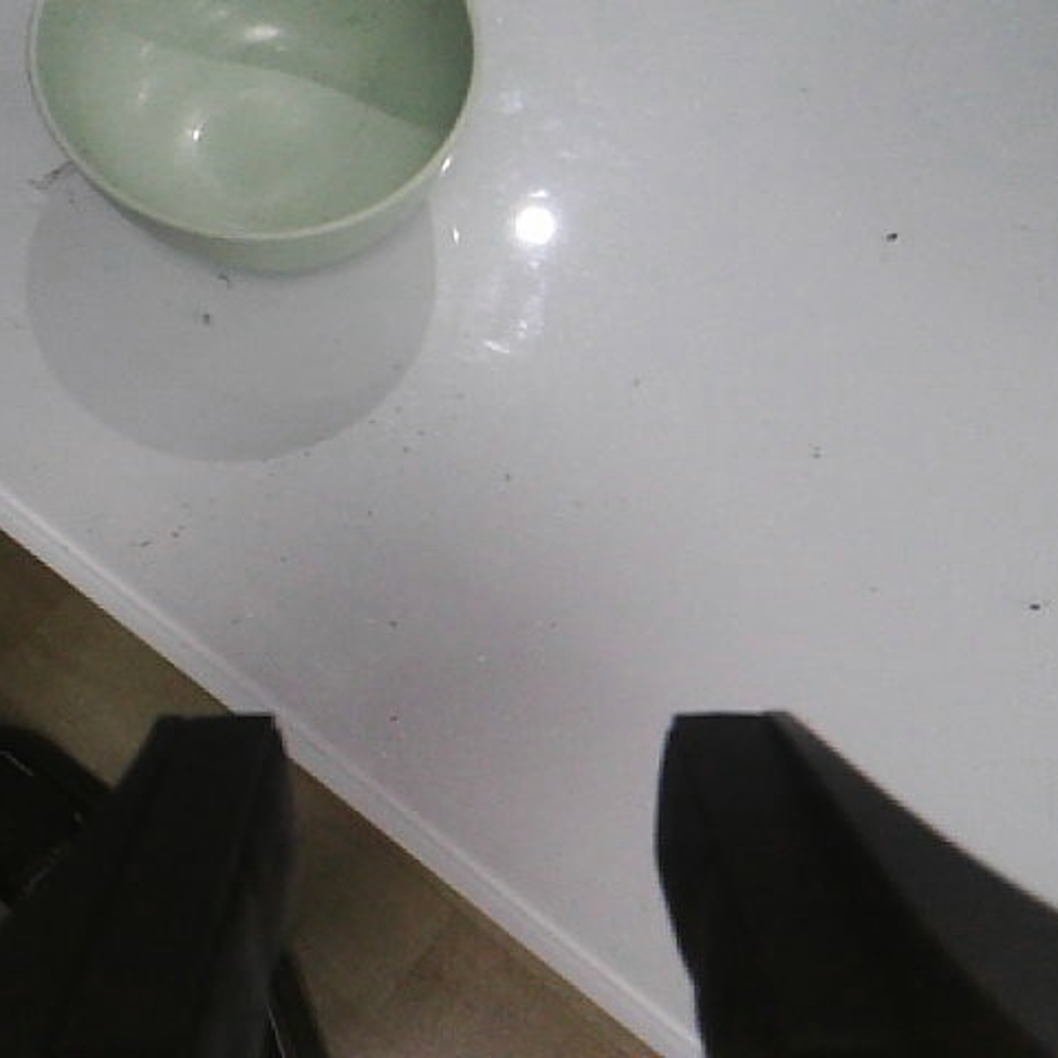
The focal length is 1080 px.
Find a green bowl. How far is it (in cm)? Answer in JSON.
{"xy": [276, 131], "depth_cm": 38.2}
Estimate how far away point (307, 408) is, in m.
0.356
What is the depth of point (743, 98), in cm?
40.7
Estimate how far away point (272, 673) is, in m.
0.330
